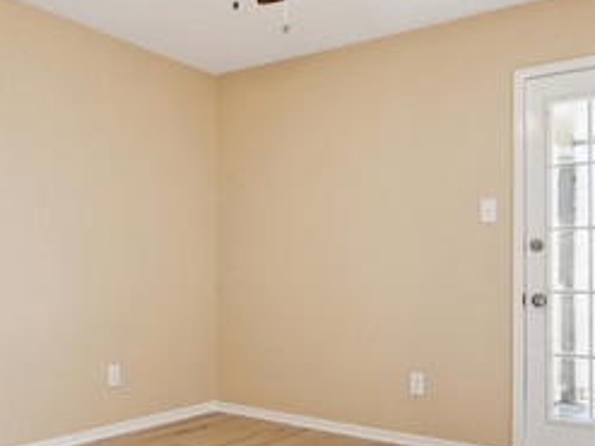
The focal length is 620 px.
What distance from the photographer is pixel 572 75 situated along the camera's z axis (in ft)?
10.6

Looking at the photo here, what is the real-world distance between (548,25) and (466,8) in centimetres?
44

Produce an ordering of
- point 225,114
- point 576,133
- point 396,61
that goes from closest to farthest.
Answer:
point 576,133 < point 396,61 < point 225,114

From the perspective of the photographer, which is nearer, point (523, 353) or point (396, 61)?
point (523, 353)

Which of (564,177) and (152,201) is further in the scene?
(152,201)

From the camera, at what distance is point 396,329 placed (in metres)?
3.71

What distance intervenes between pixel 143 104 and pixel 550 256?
267cm

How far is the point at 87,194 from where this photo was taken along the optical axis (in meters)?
3.76

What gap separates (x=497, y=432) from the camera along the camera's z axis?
327 centimetres

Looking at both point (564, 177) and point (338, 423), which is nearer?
point (564, 177)

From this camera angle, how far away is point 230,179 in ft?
15.0

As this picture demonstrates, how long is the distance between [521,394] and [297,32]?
2451mm

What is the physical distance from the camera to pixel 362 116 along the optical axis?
395 centimetres

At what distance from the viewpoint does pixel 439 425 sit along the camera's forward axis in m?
3.47

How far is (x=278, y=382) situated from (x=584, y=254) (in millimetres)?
2125

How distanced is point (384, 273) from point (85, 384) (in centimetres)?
192

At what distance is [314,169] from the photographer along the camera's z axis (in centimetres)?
414

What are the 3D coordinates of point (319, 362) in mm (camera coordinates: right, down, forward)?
(145, 937, 4002)

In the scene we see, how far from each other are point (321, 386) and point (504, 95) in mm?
2082

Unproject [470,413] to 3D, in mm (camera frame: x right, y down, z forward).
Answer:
(973, 1078, 3368)

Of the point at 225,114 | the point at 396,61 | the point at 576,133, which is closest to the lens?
the point at 576,133

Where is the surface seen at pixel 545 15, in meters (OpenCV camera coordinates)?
(1.30, -1.06, 3.34)

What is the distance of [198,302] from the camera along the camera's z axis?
442 cm
